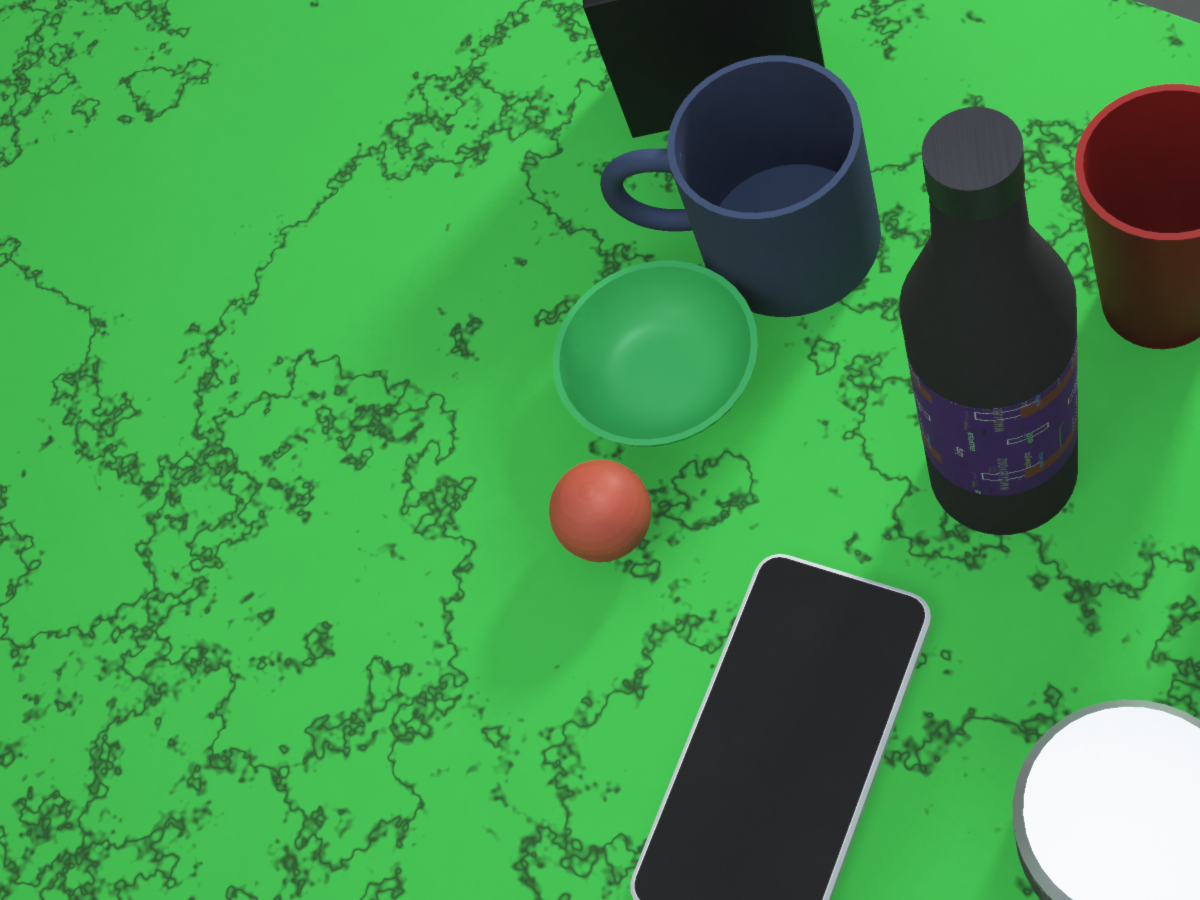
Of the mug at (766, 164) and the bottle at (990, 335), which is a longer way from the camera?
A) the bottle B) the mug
B)

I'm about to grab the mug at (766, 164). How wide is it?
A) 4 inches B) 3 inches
A)

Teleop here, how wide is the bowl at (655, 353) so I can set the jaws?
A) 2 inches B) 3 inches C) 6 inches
B)

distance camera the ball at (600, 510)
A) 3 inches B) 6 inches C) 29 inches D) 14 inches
C)

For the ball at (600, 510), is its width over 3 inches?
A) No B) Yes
A)

